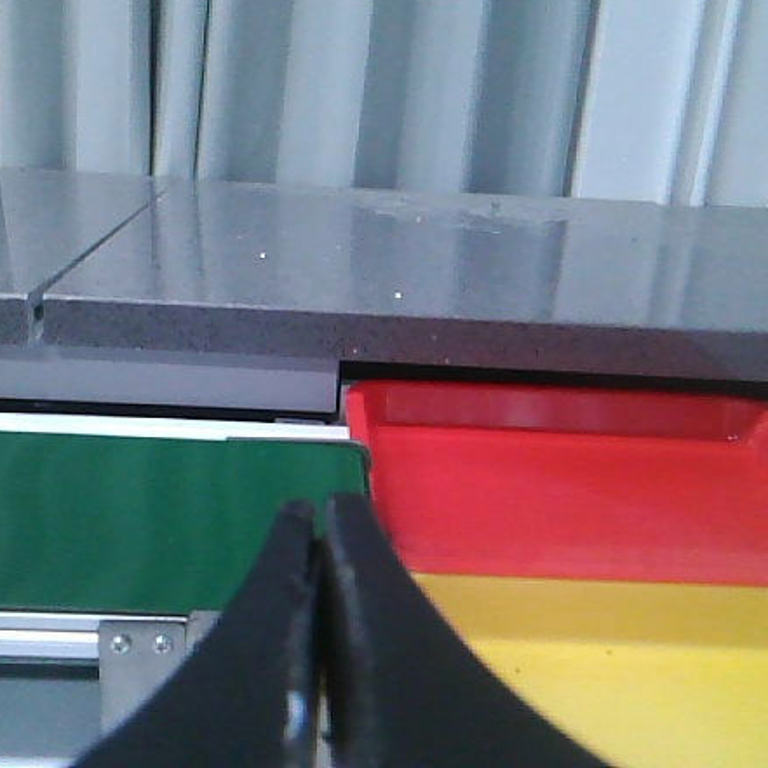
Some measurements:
Question: For the fingers to point straight at the yellow tray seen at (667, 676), how much horizontal and vertical travel is needed? Round it.
Answer: 16 centimetres to the right, 22 centimetres down

Question: would 15 centimetres of forward travel leave the gripper short of the yellow tray
Yes or no?
Answer: yes

